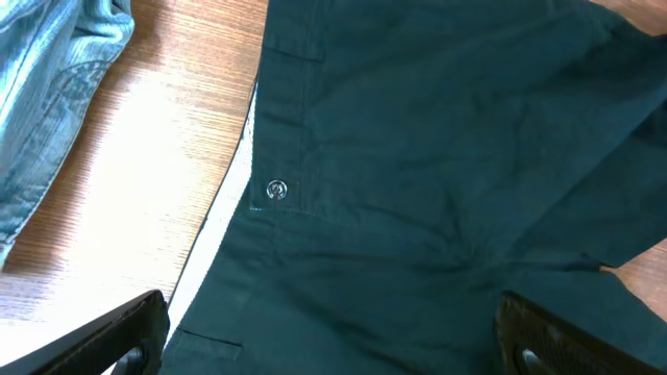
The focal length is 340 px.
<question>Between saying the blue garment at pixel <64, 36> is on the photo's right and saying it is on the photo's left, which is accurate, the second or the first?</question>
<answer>the second</answer>
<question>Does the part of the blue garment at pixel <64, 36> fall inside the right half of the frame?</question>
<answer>no</answer>
